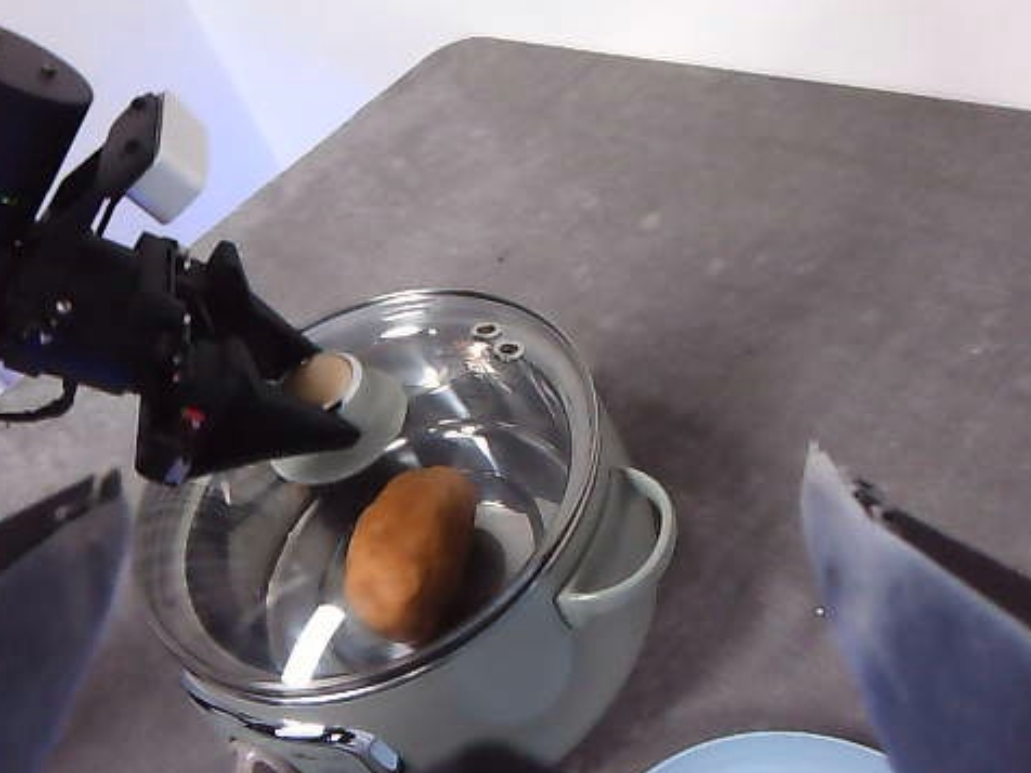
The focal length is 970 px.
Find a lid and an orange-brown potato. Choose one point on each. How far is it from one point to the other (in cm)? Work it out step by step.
Lid: at (243, 546), depth ~ 52.1 cm
Orange-brown potato: at (410, 542), depth ~ 47.8 cm
Gap in the image plane ~ 9.2 cm
Depth gap = 52.1 - 47.8 = 4.3 cm
Straight-line distance = sqrt(gap in the image plane**2 + depth gap**2) = sqrt(9.2**2 + 4.3**2) = 10.2 cm
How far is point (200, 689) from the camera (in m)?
0.43
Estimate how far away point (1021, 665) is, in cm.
9.0
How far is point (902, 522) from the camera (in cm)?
11.5
